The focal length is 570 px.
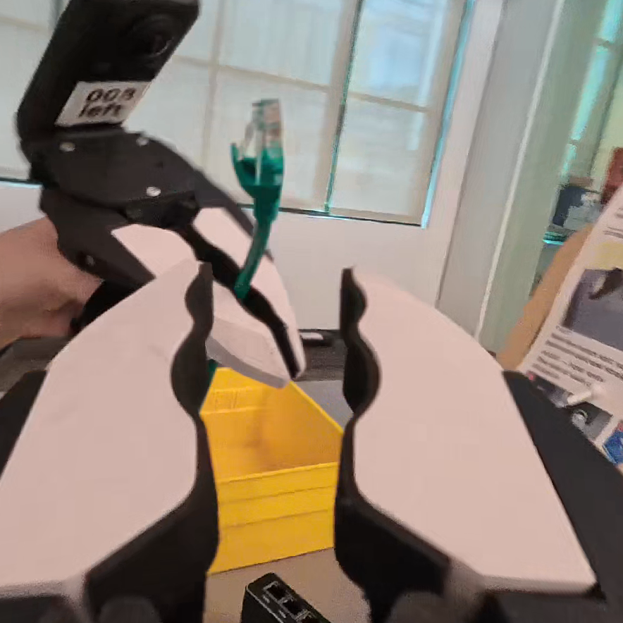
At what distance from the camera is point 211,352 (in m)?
0.22

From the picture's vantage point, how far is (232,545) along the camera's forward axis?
1.578 ft

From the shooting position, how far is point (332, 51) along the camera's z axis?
314.0 centimetres

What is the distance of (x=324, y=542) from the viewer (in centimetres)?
53.5

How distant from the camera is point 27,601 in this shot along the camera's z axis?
6.1cm

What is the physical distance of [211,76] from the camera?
9.485 feet
